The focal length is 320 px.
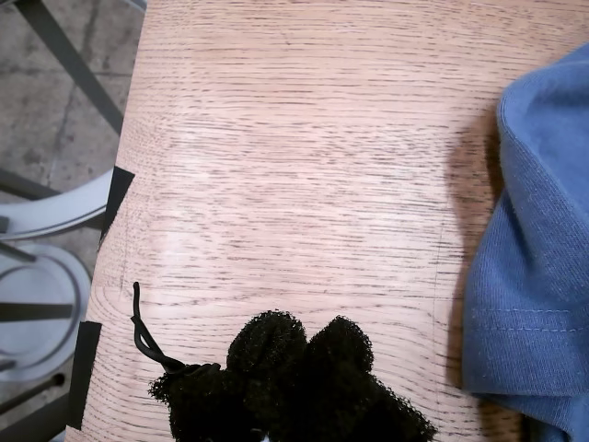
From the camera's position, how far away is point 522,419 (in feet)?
0.423

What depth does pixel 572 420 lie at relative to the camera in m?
0.104
